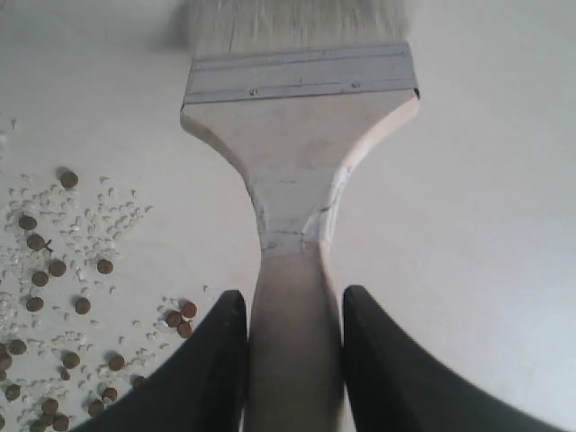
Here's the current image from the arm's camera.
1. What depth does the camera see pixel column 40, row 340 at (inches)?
Estimated at 9.1 inches.
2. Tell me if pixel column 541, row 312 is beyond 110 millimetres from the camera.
yep
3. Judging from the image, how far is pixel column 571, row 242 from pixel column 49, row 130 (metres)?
Looks like 0.274 metres.
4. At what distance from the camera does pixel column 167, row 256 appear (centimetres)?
That's 22.9 centimetres.
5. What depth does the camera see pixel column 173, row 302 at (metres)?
Somewhere near 0.232 metres.
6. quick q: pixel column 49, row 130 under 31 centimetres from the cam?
yep
